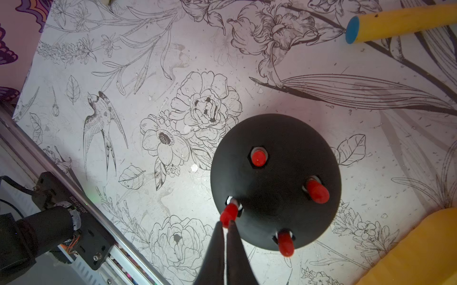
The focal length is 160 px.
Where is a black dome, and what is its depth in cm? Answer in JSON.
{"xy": [274, 182], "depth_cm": 10.8}
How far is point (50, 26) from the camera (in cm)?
30.3
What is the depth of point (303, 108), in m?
0.208
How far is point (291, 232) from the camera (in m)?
0.110
